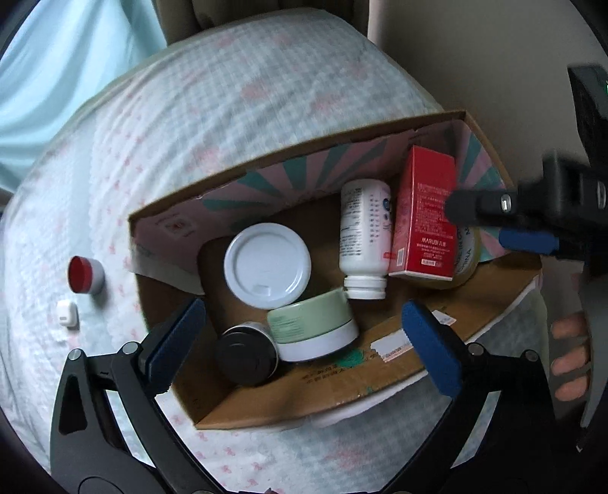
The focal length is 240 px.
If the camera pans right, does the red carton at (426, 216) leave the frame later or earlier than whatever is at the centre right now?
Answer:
Later
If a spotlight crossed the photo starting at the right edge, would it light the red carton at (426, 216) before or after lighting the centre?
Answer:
Before
